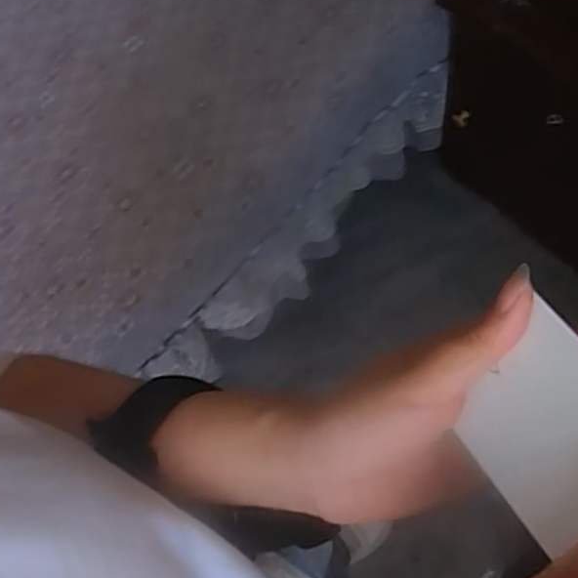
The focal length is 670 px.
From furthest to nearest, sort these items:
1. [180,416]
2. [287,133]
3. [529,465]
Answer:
1. [287,133]
2. [180,416]
3. [529,465]

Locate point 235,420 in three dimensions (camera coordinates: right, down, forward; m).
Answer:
(-0.021, 0.054, 0.285)

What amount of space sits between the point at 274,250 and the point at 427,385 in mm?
854

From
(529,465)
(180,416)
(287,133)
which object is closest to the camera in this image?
(529,465)

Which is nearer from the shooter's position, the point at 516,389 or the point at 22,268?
the point at 516,389

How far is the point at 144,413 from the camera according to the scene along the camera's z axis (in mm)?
310

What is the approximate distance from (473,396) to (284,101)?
0.740 m

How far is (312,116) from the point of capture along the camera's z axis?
2.980 feet

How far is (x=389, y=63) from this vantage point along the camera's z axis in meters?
0.971

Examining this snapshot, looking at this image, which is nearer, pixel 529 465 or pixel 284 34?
pixel 529 465

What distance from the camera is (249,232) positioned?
97.6cm

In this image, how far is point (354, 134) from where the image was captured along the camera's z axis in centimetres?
104.0

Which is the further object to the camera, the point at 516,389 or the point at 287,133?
the point at 287,133

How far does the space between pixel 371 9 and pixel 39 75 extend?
475mm

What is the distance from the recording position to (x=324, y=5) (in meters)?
0.957

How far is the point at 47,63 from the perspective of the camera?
0.997 metres

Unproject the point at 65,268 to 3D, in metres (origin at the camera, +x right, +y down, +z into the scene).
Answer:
(-0.282, -0.028, 0.911)

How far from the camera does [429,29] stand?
964 mm

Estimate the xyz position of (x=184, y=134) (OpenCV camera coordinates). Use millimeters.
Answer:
(-140, -211, 935)

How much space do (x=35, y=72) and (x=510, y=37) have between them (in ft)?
2.350

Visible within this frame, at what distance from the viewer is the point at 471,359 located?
224 mm

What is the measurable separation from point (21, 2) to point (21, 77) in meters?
0.127

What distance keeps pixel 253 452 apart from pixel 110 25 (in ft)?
3.050
